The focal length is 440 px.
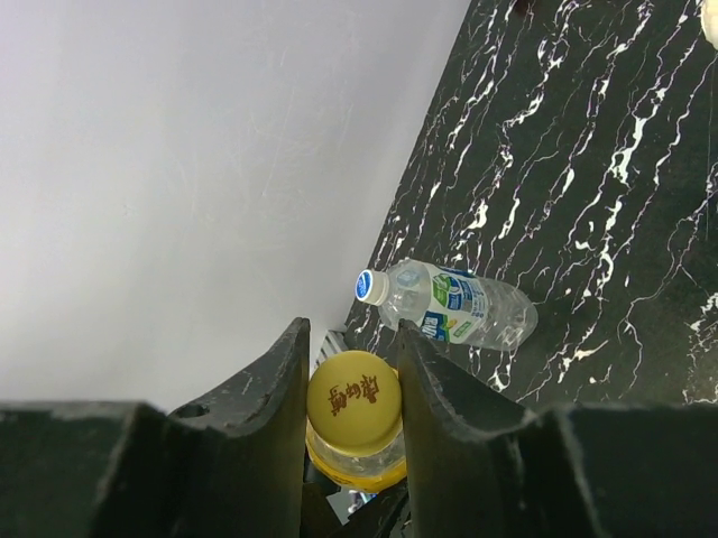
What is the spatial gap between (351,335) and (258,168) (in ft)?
1.113

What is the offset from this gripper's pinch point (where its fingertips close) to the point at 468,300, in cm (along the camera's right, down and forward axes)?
(10.0, 0.6, 26.4)

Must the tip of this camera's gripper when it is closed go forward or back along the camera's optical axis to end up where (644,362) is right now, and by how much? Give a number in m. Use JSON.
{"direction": "forward", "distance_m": 0.215}

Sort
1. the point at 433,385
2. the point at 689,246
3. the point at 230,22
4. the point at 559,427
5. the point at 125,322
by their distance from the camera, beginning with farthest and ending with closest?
1. the point at 125,322
2. the point at 230,22
3. the point at 689,246
4. the point at 433,385
5. the point at 559,427

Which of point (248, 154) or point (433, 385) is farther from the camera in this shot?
point (248, 154)

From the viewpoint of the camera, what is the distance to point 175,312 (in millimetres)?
774

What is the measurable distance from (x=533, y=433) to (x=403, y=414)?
0.040 m

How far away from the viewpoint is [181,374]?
2.705 ft

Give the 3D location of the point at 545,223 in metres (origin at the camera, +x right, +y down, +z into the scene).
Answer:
(0.202, -0.056, 0.484)

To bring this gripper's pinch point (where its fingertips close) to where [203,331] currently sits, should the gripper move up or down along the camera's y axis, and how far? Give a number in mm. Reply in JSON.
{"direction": "down", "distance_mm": 86}

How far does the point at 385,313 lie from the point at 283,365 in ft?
1.038

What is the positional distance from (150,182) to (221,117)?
0.150 m

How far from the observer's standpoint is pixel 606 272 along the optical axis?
41.1 cm

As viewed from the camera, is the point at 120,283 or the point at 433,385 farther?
the point at 120,283

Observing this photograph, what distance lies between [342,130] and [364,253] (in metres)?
0.233

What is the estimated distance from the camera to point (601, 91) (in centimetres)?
45.6

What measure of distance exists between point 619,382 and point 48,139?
2.499 ft

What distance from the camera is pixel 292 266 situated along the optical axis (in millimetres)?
818

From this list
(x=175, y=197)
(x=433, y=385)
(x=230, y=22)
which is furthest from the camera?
(x=175, y=197)

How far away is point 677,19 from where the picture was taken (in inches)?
15.84

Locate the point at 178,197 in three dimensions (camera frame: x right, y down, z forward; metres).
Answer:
(-0.296, -0.122, 0.703)

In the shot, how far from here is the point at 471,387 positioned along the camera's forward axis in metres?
0.086

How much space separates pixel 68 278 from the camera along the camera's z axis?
690mm

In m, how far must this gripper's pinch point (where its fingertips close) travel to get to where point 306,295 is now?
0.711

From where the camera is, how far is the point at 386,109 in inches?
30.22

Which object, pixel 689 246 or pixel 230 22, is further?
pixel 230 22

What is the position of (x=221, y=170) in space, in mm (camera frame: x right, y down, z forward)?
(-230, -167, 711)
